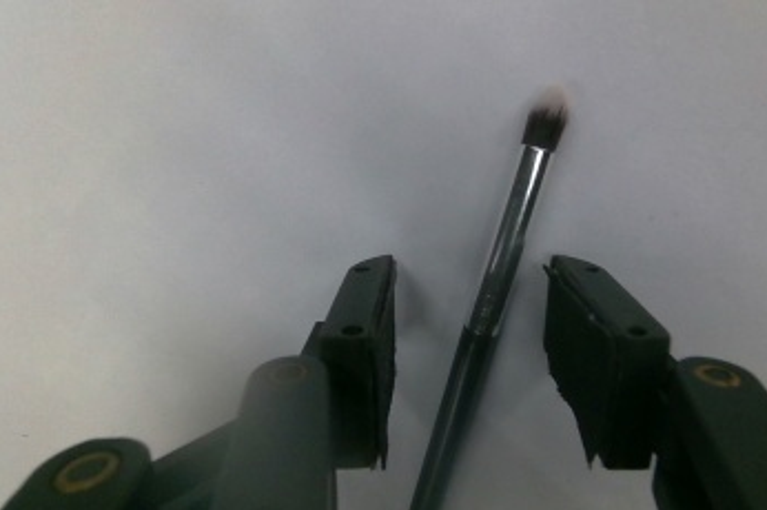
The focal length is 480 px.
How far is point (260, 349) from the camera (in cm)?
11.7
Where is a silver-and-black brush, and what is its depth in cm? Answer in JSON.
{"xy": [546, 125], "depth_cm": 9.6}
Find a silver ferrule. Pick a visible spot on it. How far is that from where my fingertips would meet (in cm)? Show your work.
Where the fingertips would meet: pixel (467, 293), depth ≈ 11.2 cm
Silver ferrule: pixel (484, 320), depth ≈ 10.5 cm
Ahead = object depth - fingertip depth = 10.5 - 11.2 = -0.7 cm
Right of the fingertips ≈ 0.3 cm
Down from the fingertips ≈ 0.5 cm
Distance = √(ahead² + right² + down²) = √((-0.7)² + 0.3² + 0.5²) = 0.9 cm
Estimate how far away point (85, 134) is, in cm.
11.1
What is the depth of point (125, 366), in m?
0.12
